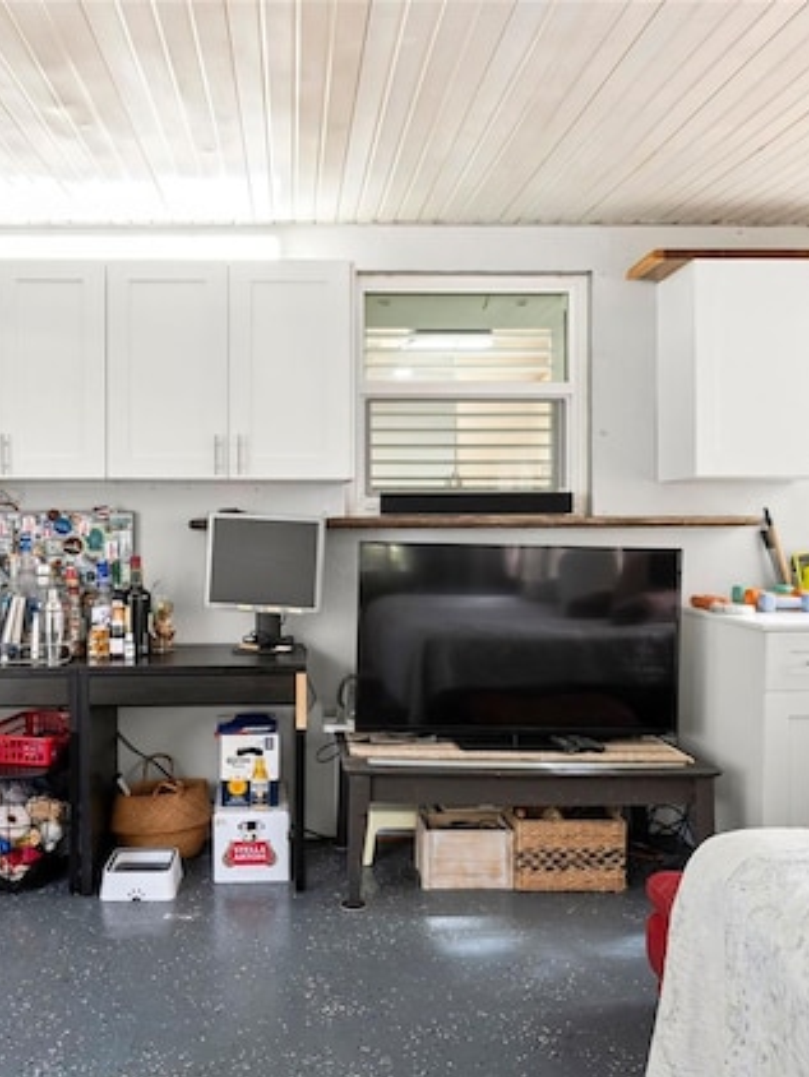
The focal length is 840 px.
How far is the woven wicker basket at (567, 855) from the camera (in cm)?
290.0
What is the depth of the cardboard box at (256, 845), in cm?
295.1
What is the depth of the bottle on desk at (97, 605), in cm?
302.5
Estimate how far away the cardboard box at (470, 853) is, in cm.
290.8
